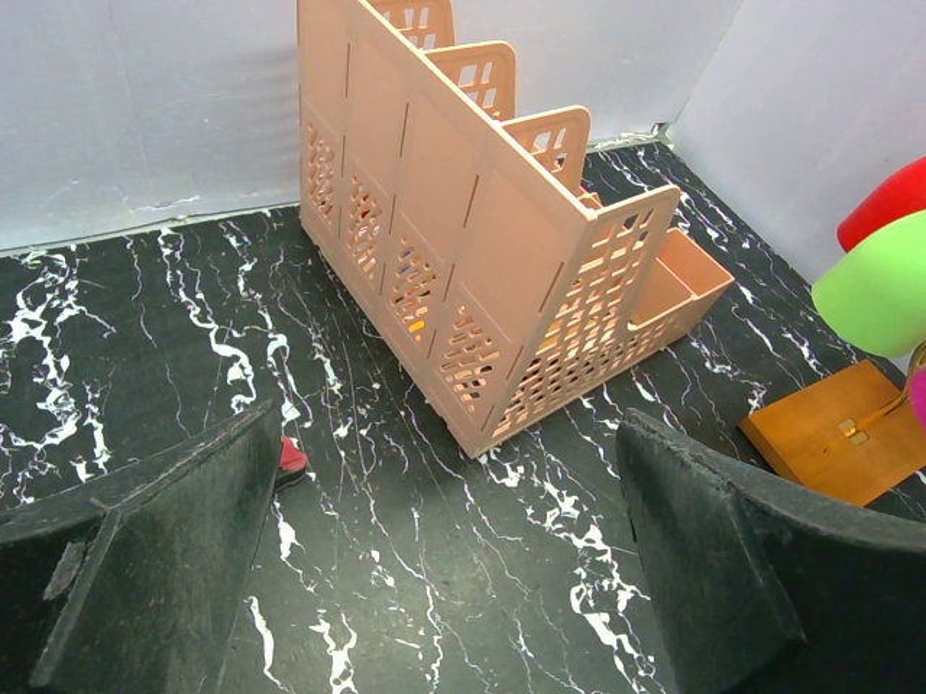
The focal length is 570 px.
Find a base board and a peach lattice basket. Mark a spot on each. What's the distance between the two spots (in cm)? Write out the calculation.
Base board: pixel (796, 433), depth ≈ 55.3 cm
Peach lattice basket: pixel (515, 292), depth ≈ 35.0 cm
Gap across the image ≈ 32.1 cm
Depth gap = 55.3 - 35.0 = 20.3 cm
Straight-line distance = sqrt(gap across the image^2 + depth gap^2) = sqrt(32.1^2 + 20.3^2) = 38.0 cm
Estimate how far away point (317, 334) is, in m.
0.537
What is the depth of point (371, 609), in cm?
40.5
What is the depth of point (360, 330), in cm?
54.9
